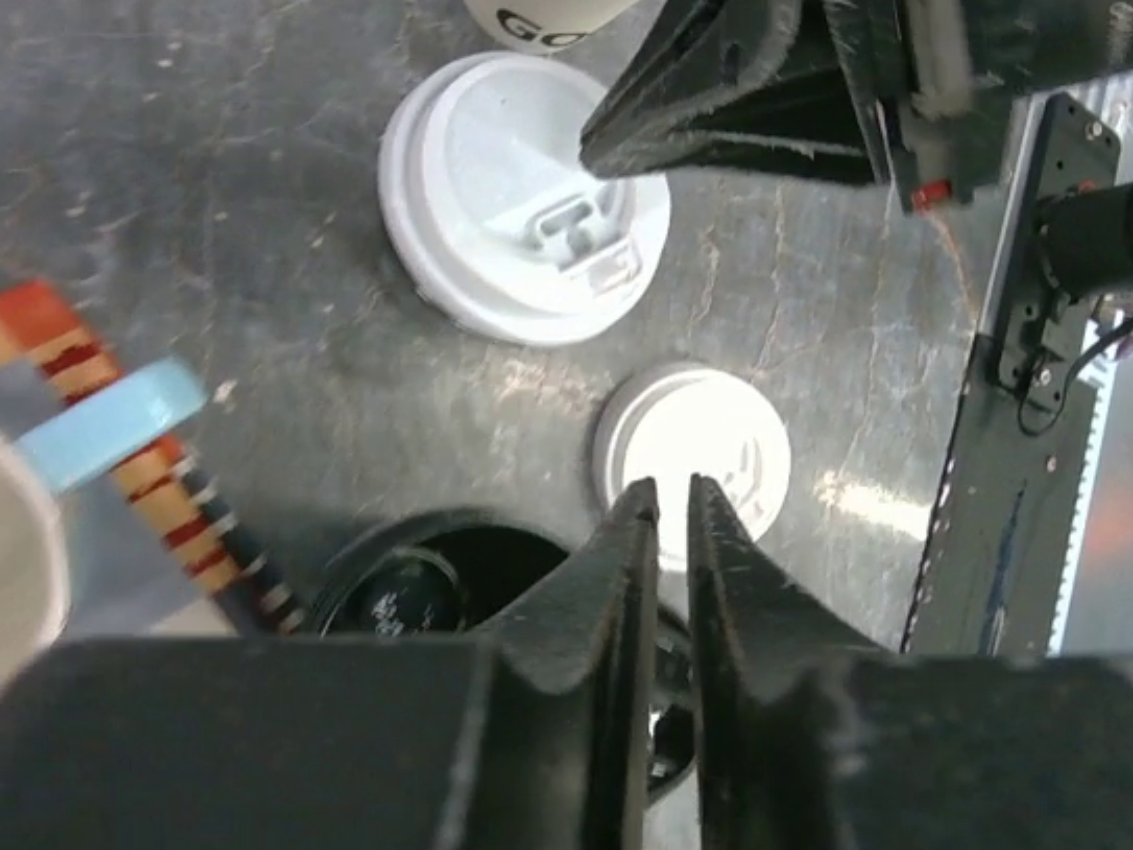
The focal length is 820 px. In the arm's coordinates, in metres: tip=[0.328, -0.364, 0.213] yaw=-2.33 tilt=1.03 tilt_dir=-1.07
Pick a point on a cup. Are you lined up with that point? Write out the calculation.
Cup: at (109, 427)
Where the gripper would land if lowered vertically: (445, 471)
Offset right in the image ≈ -0.099 m
Offset up in the image ≈ 0.013 m
Image right, in the arm's axes = (cos(yaw), sin(yaw)) = (cos(-2.33), sin(-2.33)) = (-0.688, -0.725)
Image up, in the arm's axes = (-sin(yaw), cos(yaw)) = (0.725, -0.688)
Move = offset right × image right + offset up × image up = -0.099 × (-0.688, -0.725) + 0.013 × (0.725, -0.688) = (0.078, 0.063) m
Target = tip + move = (0.328, -0.364) + (0.078, 0.063) = (0.406, -0.301) m
Distance to move = √(0.078² + 0.063²) = 0.100 m
Lined up (within 0.02 m)? 0.100 ≥ 0.02, so no
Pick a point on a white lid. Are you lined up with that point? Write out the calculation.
White lid: at (683, 418)
Where the gripper would land if lowered vertically: (445, 471)
Offset right in the image ≈ 0.097 m
Offset up in the image ≈ 0.022 m
Image right, in the arm's axes = (cos(yaw), sin(yaw)) = (cos(-2.33), sin(-2.33)) = (-0.688, -0.725)
Image up, in the arm's axes = (-sin(yaw), cos(yaw)) = (0.725, -0.688)
Move = offset right × image right + offset up × image up = 0.097 × (-0.688, -0.725) + 0.022 × (0.725, -0.688) = (-0.051, -0.085) m
Target = tip + move = (0.328, -0.364) + (-0.051, -0.085) = (0.277, -0.449) m
Distance to move = √((-0.051)² + (-0.085)²) = 0.099 m
Lined up (within 0.02 m)? 0.099 ≥ 0.02, so no
